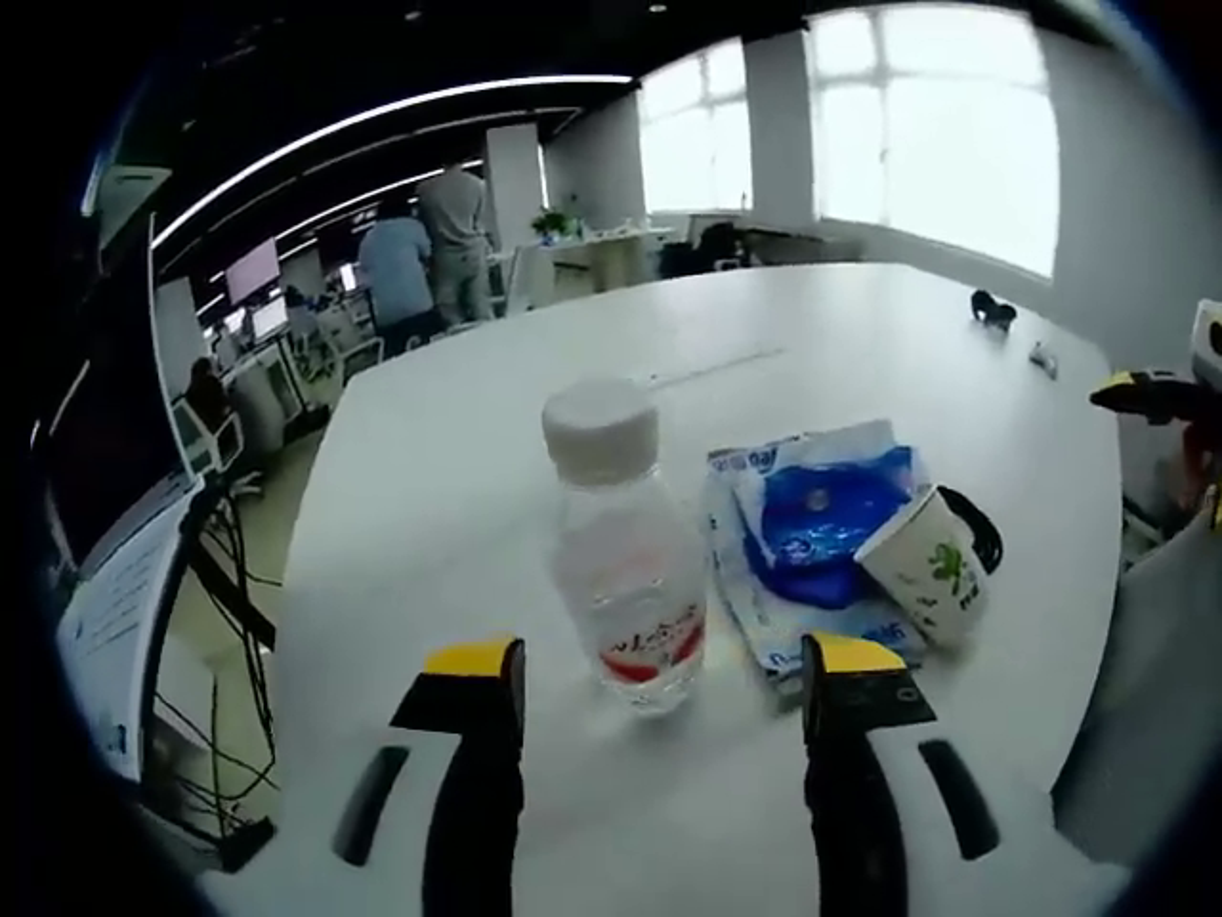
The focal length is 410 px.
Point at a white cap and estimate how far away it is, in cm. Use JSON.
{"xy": [600, 425], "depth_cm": 9.5}
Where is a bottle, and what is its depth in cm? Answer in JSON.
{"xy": [625, 558], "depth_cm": 11.7}
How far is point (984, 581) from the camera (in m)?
0.172
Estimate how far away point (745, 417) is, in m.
0.434
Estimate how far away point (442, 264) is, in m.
1.985
